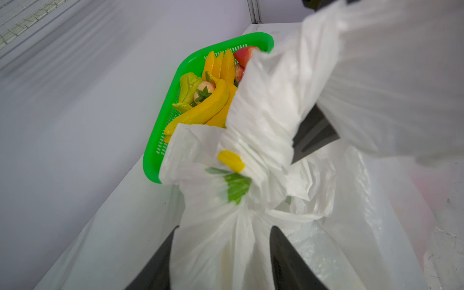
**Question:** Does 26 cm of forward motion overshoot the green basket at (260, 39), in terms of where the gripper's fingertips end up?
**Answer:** no

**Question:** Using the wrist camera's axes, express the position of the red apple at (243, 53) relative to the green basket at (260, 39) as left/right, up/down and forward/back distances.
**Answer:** left 4.0 cm, down 3.0 cm and forward 0.5 cm

